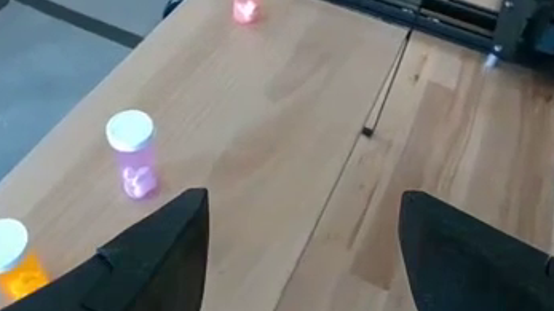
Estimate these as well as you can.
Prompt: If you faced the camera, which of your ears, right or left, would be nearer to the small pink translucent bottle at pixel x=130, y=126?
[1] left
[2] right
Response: [2] right

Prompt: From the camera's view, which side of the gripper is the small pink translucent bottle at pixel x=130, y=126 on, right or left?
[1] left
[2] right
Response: [1] left

